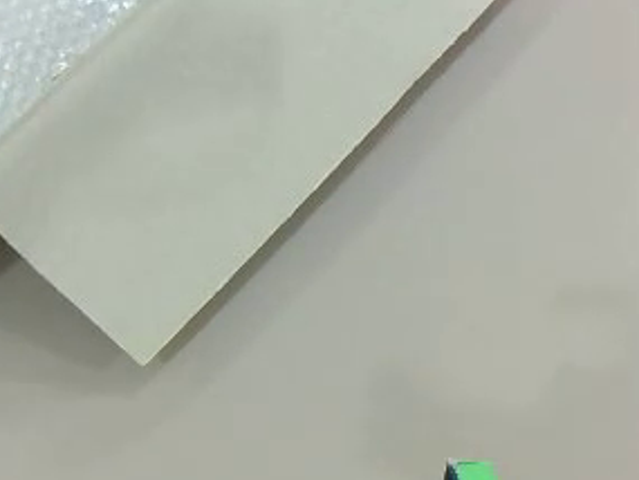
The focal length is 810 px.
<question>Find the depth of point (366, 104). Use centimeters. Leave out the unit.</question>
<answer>41.5</answer>
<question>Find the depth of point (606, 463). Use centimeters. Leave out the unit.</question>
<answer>43.3</answer>
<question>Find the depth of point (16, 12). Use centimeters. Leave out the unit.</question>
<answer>41.7</answer>
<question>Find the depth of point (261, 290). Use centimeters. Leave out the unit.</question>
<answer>42.2</answer>
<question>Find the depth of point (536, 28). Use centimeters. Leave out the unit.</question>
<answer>47.8</answer>
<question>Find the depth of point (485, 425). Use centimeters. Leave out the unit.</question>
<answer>42.6</answer>
